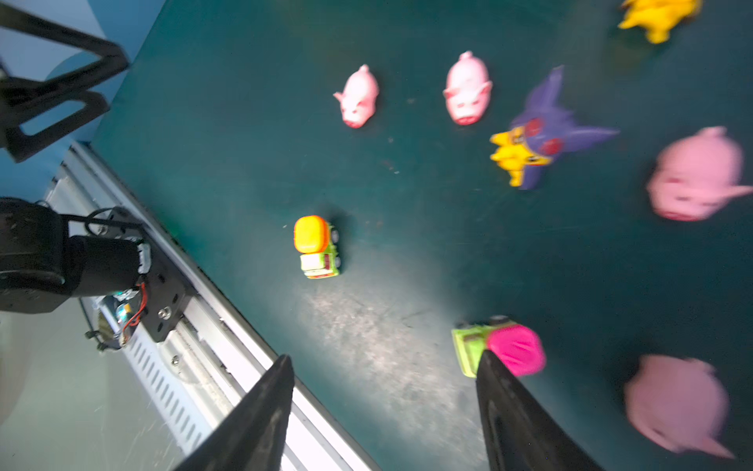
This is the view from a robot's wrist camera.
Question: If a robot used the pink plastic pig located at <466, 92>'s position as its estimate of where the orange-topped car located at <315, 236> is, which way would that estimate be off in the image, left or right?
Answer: right

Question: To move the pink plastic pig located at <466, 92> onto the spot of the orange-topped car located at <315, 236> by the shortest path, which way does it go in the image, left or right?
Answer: left

